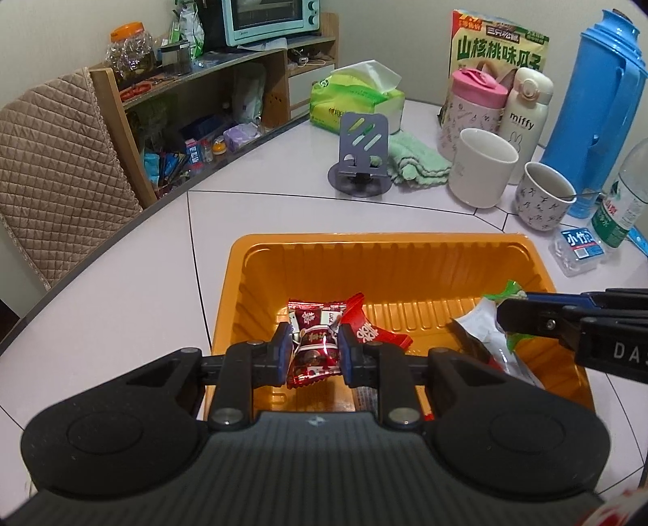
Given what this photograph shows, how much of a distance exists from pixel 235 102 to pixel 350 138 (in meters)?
0.945

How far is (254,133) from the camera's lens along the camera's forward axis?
3.306 ft

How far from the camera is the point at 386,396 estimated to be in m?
0.069

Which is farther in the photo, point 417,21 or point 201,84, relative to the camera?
point 201,84

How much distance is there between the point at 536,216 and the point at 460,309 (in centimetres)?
18.4

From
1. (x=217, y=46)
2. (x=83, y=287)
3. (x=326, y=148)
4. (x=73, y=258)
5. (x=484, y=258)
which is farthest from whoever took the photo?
(x=217, y=46)

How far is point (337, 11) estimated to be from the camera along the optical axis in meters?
0.906

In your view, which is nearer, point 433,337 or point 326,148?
point 433,337

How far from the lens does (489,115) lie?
355 mm

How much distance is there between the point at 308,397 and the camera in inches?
8.53

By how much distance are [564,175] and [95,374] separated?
0.664 metres

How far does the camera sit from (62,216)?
2.157 ft

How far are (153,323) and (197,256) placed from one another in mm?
90

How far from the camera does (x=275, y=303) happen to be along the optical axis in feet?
0.860

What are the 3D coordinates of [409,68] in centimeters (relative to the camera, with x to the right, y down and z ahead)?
(35.5, -71.4, 95.3)

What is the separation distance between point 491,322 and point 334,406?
0.155 meters

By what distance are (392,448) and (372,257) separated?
0.653 ft

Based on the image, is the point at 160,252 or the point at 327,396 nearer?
the point at 327,396

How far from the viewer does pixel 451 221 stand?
349 millimetres

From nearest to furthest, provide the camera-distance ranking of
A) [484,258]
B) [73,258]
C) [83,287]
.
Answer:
1. [484,258]
2. [83,287]
3. [73,258]

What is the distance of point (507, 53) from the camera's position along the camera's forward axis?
35.6 cm

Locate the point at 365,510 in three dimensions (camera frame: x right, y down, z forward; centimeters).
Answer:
(0.8, 4.1, 3.5)

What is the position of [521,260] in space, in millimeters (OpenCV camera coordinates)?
(190, 4, 235)
